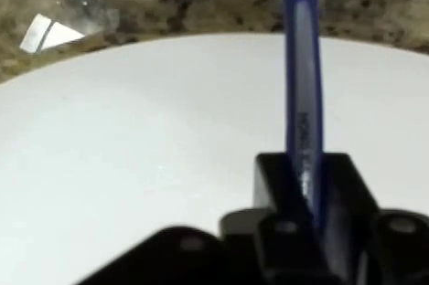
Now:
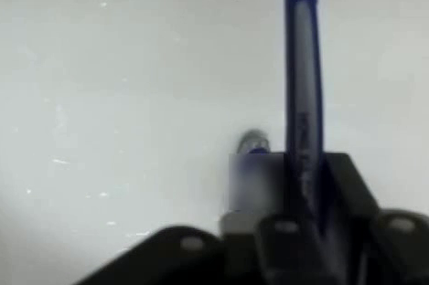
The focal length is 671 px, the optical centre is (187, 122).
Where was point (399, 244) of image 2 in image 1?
on the gripper
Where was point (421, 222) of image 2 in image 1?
on the gripper
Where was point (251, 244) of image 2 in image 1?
on the gripper
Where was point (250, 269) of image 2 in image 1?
on the gripper
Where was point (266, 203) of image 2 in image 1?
on the gripper
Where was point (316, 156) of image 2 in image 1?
on the gripper
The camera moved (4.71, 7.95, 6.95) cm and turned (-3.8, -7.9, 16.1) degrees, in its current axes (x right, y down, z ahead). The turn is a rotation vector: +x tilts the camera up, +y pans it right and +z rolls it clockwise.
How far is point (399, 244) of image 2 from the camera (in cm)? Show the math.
Match in image 1: it moves with the camera, so can't triangulate
Depth ~ 12.2 cm
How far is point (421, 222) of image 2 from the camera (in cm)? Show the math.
Match in image 1: it moves with the camera, so can't triangulate
Depth ~ 13.0 cm
